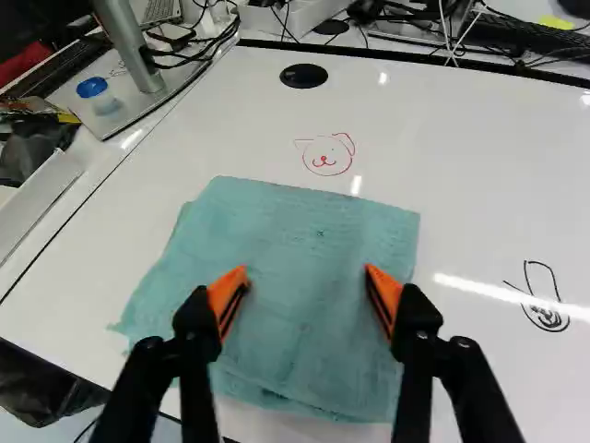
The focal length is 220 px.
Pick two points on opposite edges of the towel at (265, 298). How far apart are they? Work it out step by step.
Physical size ≈ 19.6 cm
Endpoints: (248, 401), (285, 186)
Size in pixels = √((285 - 248)² + (401 - 186)²) = 218 px
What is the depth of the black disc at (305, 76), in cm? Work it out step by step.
Physical size ≈ 8.7 cm
Endpoints: (279, 76), (327, 76)
Size in pixels = 327 - 279 = 48 px
Depth = focal length · physical size / size in pixels = 220 · 8.7 / 48 = 39.9 cm
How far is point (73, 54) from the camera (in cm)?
54.2
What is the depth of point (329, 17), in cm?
50.8
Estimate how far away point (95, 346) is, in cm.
17.7
